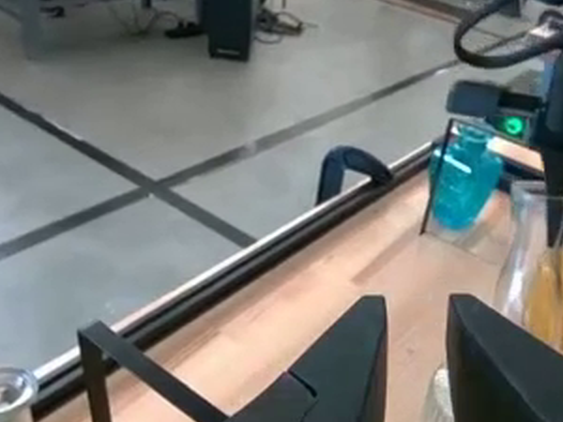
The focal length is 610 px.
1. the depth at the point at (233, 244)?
2186 millimetres.
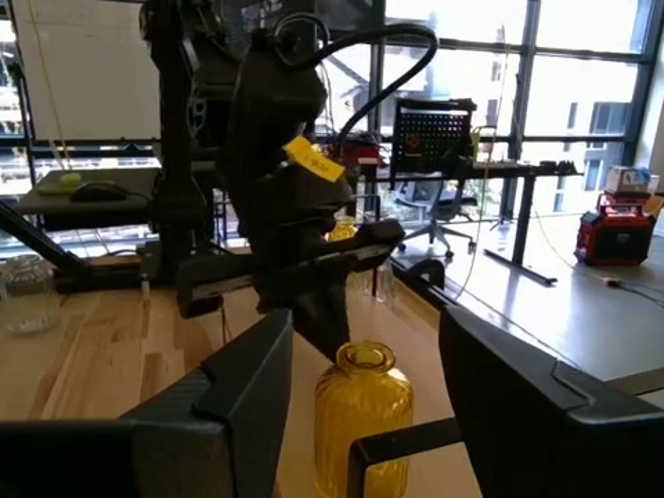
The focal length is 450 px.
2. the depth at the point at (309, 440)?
339 millimetres.
